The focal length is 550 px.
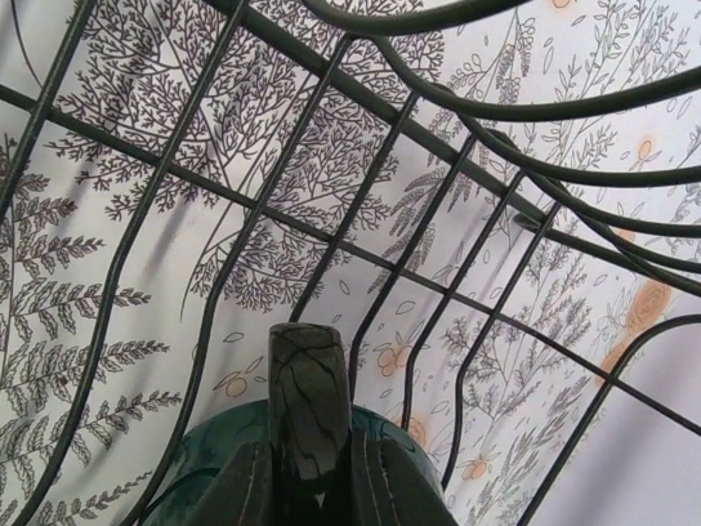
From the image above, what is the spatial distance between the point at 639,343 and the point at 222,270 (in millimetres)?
268

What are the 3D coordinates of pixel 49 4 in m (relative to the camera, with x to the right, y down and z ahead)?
(-0.065, -0.055, 0.114)

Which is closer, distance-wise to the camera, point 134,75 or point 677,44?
point 134,75

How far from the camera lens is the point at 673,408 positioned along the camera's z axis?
0.33m

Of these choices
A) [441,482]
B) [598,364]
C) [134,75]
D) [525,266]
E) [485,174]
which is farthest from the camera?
[598,364]

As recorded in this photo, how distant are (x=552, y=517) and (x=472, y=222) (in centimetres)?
22.9

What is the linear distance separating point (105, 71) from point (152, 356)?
0.08 metres

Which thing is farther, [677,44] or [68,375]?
[677,44]

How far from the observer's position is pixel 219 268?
16.2 cm

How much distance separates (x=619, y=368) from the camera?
32.6 centimetres

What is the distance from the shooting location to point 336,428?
0.277 feet

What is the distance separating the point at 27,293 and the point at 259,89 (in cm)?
8.0

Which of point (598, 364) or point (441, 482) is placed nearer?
point (441, 482)

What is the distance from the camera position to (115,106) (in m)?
0.13

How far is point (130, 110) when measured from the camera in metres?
0.13

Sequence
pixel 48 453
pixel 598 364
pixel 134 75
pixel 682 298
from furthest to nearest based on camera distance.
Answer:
pixel 682 298
pixel 598 364
pixel 48 453
pixel 134 75

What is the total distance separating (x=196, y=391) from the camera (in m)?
0.17

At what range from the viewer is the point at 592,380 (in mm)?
321

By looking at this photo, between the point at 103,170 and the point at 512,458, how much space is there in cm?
26.2

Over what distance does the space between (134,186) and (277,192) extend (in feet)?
0.14

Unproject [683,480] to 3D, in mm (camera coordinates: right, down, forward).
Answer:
(181, 119, 311)

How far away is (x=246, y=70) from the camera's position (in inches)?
5.68

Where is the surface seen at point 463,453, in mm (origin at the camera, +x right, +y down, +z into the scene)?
(55, 94, 276)
